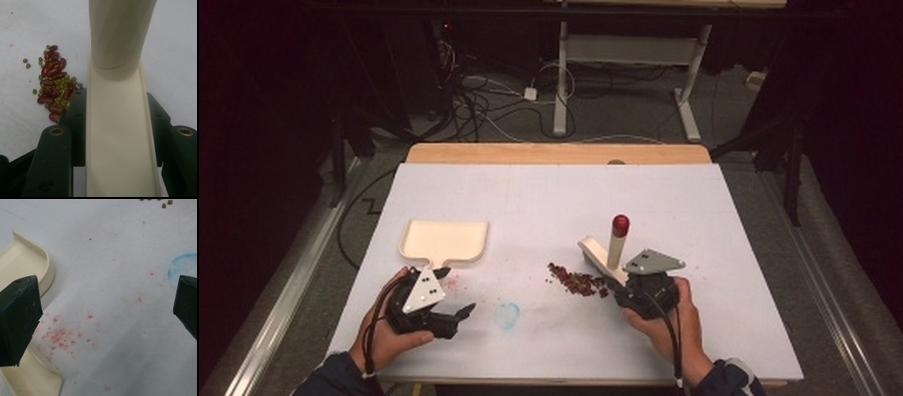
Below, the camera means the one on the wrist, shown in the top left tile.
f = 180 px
I'm trying to figure out if the brush located at (119, 123) or pixel (73, 57) is closer to the camera. Which? Reply in plain English.
Answer:
It looks like the brush located at (119, 123) is nearer.
What is the distance between the camera and pixel (139, 186)? Reply in plain English.
Answer:
Roughly 6.5 centimeters from the viewpoint.
is the camera less than 8 centimeters away from pixel (1, 159)
True or false?
Answer:
true
Hey, which is nearer the camera, pixel (183, 92) or pixel (62, 144)? Reply in plain English.
Answer:
Pixel (62, 144), by the look of it.
